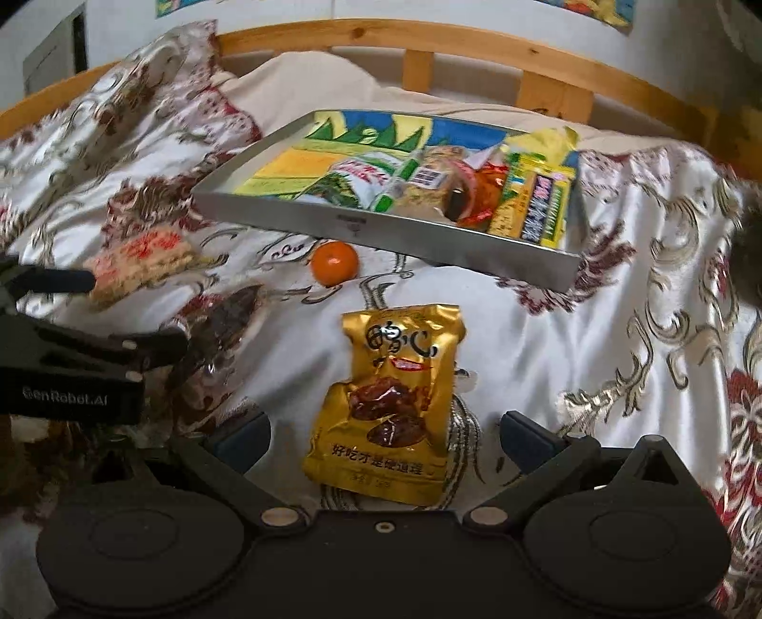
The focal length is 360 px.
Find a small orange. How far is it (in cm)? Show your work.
Position in the image: (334, 263)
Edge pixels: (312, 274), (356, 251)
Apparent span = √((356 − 312)² + (274 − 251)²) = 50 px
Physical span ≈ 3.4 cm
Distance = focal length × physical span ÷ apparent span = 360 × 3.4 ÷ 50 = 24.5 cm
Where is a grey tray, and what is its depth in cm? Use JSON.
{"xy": [334, 222], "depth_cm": 26.5}
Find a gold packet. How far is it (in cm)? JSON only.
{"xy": [390, 404], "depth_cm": 16.2}
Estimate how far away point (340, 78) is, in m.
0.455
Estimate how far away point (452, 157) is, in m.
0.310
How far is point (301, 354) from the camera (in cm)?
18.0
